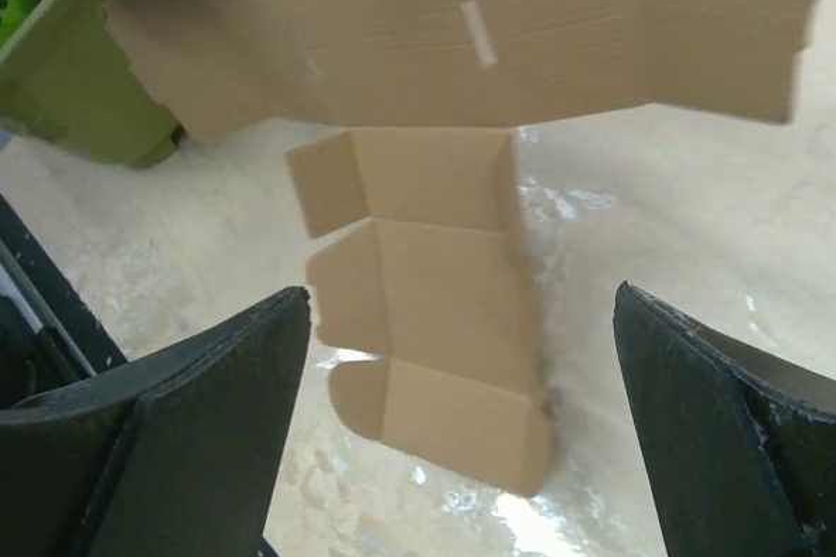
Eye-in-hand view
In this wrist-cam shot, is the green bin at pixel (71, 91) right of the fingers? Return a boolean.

false

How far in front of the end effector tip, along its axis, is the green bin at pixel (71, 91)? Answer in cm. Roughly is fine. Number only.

26

